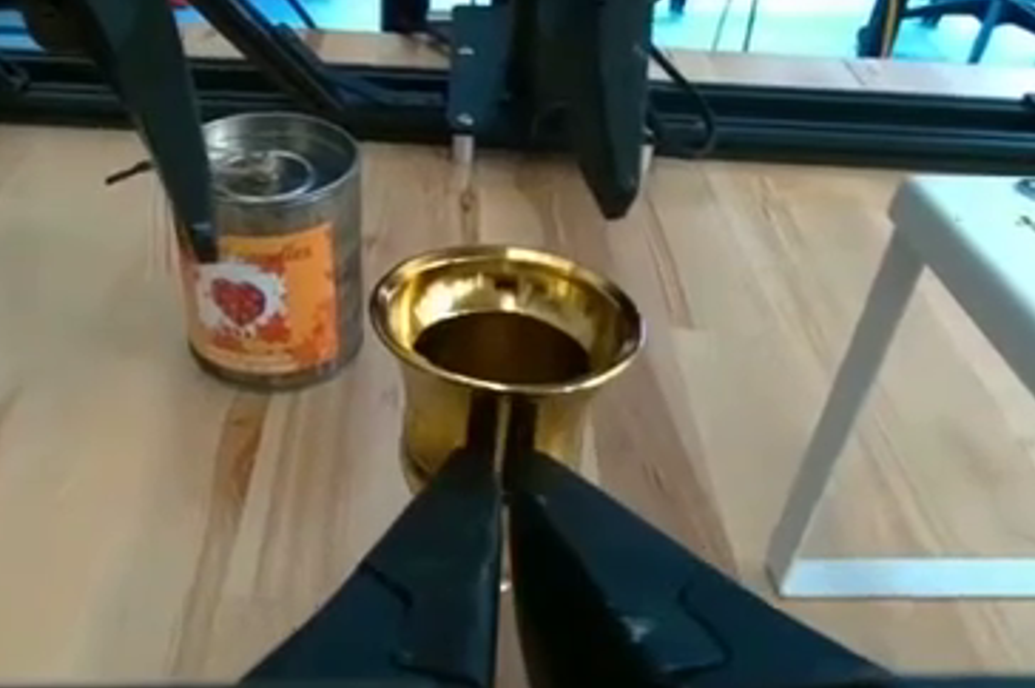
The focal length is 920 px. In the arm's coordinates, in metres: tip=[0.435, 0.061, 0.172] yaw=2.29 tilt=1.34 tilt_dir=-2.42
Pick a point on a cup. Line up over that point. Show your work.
Cup: at (501, 353)
Spot straight below the gripper: (516, 480)
Error right in the image ≈ -0.002 m
Error up in the image ≈ 0.016 m
Image right, in the arm's axes = (cos(yaw), sin(yaw)) = (cos(2.29), sin(2.29)) = (-0.659, 0.752)
Image up, in the arm's axes = (-sin(yaw), cos(yaw)) = (-0.752, -0.659)
Move = error right · image right + error up · image up = -0.002 · (-0.659, 0.752) + 0.016 · (-0.752, -0.659) = (-0.011, -0.012) m
Target = tip + move = (0.435, 0.061) + (-0.011, -0.012) = (0.424, 0.049) m
Distance to move = √((-0.011)² + (-0.012)²) = 0.016 m
Lined up before moving (within 0.02 m)? 0.016 < 0.02, so yes
